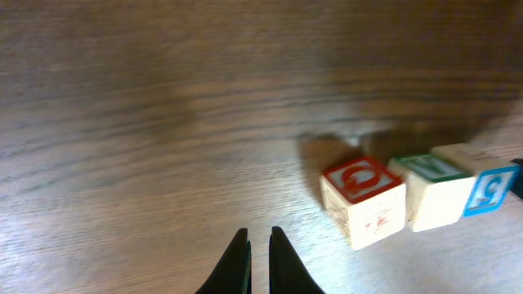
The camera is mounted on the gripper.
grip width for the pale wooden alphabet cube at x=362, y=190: 4.0 centimetres
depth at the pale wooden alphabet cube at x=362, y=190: 12.5 centimetres
